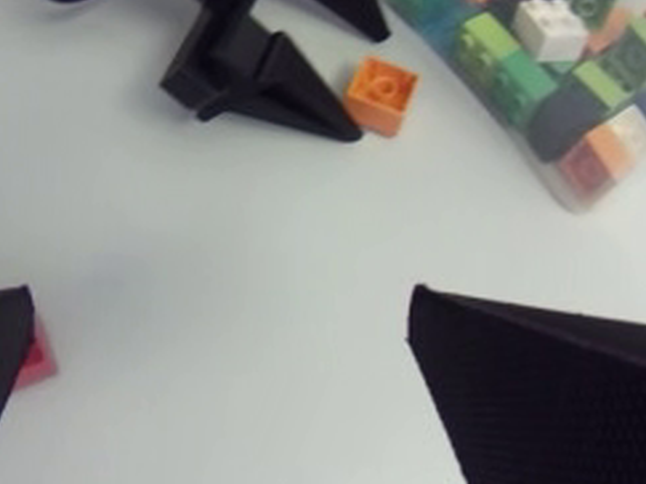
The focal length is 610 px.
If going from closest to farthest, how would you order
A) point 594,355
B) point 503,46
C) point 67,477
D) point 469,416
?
point 594,355 < point 469,416 < point 67,477 < point 503,46

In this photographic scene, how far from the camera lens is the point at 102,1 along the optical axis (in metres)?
0.345

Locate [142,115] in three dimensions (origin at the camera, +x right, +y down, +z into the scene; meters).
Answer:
(-0.097, -0.067, 0.309)

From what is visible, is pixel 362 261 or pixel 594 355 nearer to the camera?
pixel 594 355

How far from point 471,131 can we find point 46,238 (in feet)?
0.762

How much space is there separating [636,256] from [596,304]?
4.3 centimetres

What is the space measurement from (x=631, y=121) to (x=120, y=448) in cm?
25.7

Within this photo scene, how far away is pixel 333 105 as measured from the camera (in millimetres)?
293

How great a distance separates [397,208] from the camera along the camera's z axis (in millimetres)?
301

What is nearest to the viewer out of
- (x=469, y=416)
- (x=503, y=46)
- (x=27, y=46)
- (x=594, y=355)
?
(x=594, y=355)

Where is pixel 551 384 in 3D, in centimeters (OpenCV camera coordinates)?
(3.1, 2.0, 7.8)

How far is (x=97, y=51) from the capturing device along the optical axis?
326mm

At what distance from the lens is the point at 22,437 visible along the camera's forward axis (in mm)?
229

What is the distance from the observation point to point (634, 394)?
2.42 inches

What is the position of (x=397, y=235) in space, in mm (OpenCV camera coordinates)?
(36, -3, 294)

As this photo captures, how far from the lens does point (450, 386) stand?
0.351ft

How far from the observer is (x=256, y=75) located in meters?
0.251

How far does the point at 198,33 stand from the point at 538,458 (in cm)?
22.2

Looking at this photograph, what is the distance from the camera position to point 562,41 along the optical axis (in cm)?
25.1

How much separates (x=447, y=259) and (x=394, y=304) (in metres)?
0.037

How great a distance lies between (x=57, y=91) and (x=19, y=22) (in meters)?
0.072

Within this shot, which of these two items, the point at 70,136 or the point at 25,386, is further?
the point at 70,136

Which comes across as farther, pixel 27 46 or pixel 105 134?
pixel 27 46
